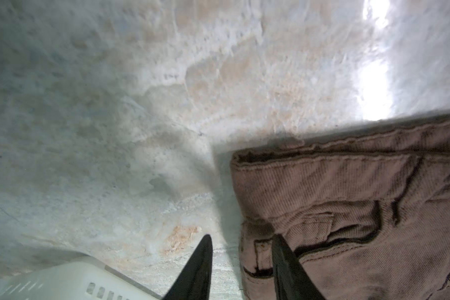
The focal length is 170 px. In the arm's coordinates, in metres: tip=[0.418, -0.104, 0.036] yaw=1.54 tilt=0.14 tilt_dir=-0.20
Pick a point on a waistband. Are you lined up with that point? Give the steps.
Waistband: at (345, 181)
Going straight down, the gripper lands at: (240, 201)
Gap right in the image ~ 0.059 m
Gap up in the image ~ 0.028 m
Image right, in the arm's axes = (cos(yaw), sin(yaw)) = (cos(1.54), sin(1.54)) = (0.031, 1.000)
Image up, in the arm's axes = (-sin(yaw), cos(yaw)) = (-1.000, 0.031)
Move = gap right * image right + gap up * image up = 0.059 * (0.031, 1.000) + 0.028 * (-1.000, 0.031) = (-0.026, 0.060) m
Target = tip + move = (0.418, -0.104) + (-0.026, 0.060) = (0.392, -0.044) m
Distance to move = sqrt((-0.026)**2 + 0.060**2) = 0.065 m
Lined up (within 0.02 m)? 0.065 >= 0.02, so no
